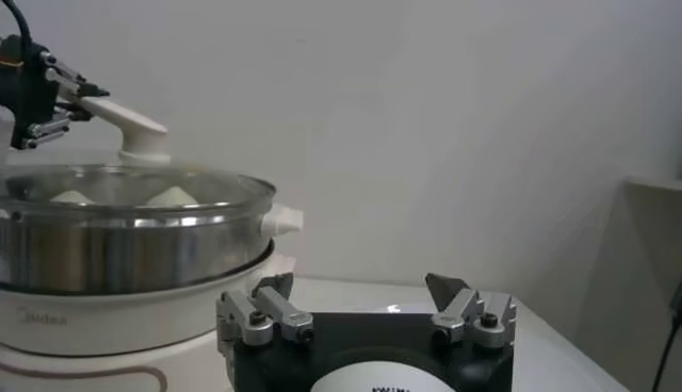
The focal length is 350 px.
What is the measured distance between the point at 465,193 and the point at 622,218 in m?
0.37

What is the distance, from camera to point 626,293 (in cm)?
80.1

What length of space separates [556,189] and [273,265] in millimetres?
640

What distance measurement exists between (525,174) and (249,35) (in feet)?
2.02

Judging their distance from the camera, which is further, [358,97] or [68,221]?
[358,97]

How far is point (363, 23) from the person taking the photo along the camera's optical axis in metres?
0.65

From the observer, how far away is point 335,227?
72.3 centimetres

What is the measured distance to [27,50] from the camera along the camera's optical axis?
0.29m

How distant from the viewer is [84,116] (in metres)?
0.37

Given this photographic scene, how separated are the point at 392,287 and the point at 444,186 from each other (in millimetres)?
236

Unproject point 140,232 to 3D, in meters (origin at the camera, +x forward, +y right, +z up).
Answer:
(0.279, -0.165, -0.028)

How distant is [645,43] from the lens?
70.5 cm

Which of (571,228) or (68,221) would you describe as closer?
(68,221)

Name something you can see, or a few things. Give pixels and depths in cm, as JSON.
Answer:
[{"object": "cover", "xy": [140, 183], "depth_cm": 49.7}]

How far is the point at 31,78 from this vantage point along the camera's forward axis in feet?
0.98

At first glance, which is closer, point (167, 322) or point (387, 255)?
point (167, 322)

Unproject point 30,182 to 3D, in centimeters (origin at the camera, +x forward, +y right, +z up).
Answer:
(41.0, -37.3, 1.8)

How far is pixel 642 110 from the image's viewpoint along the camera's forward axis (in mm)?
728
